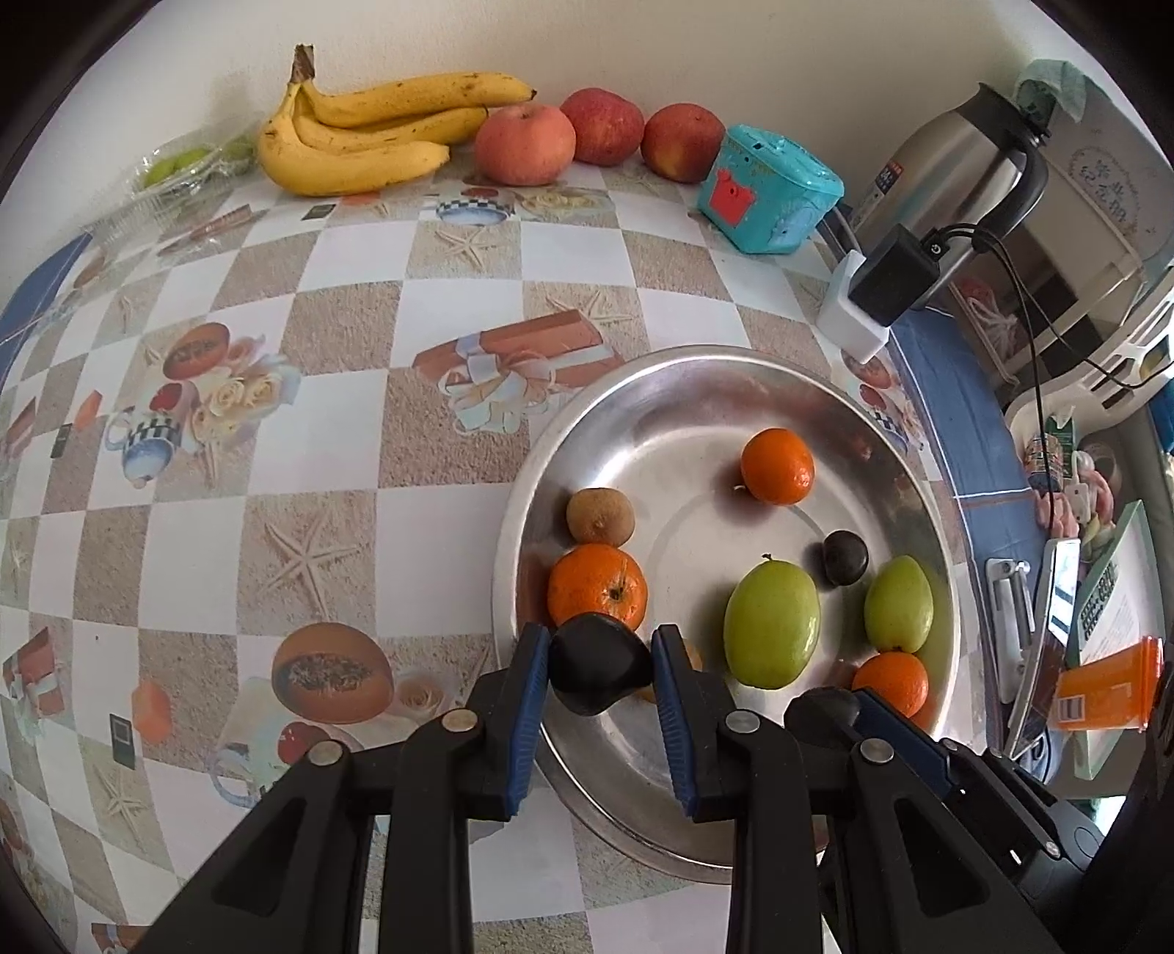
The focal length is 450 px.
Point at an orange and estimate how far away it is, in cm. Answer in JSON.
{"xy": [599, 591], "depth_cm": 14.8}
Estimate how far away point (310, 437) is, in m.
0.170
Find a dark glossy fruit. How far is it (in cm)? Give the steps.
Pixel: (599, 672)
Edge pixels: (572, 618), (618, 701)
Apparent span = sqrt((618 - 572)^2 + (701 - 618)^2) = 95 px
True span ≈ 2.5 cm
Depth = focal length * true span / apparent span = 450 * 2.5 / 95 = 11.8 cm
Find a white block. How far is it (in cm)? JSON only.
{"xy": [854, 324], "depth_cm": 25.3}
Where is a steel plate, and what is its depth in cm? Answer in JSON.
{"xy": [698, 410], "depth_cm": 20.5}
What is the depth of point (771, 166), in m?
0.211
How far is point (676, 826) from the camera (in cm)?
13.4
